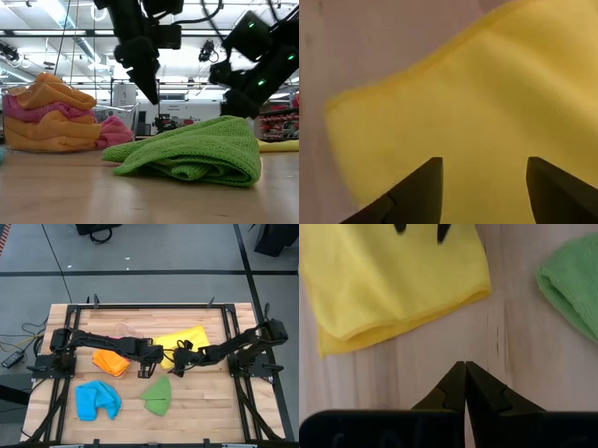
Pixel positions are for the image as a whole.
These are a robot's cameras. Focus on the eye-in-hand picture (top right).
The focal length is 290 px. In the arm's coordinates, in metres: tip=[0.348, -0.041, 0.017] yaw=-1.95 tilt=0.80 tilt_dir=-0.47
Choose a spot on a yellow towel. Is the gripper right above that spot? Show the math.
Yellow towel: at (535, 108)
Spot straight below the gripper: (481, 181)
Gap right in the image ≈ 0.027 m
Gap up in the image ≈ 0.035 m
Image right, in the arm's axes = (cos(yaw), sin(yaw)) = (cos(-1.95), sin(-1.95)) = (-0.370, -0.929)
Image up, in the arm's axes = (-sin(yaw), cos(yaw)) = (0.929, -0.370)
Move = gap right × image right + gap up × image up = 0.027 × (-0.370, -0.929) + 0.035 × (0.929, -0.370) = (0.023, -0.038) m
Goal = tip + move = (0.348, -0.041) + (0.023, -0.038) = (0.371, -0.079) m
Distance to move = √(0.023² + (-0.038)²) = 0.044 m
Lined up (within 0.02 m)? 0.044 ≥ 0.02, so no
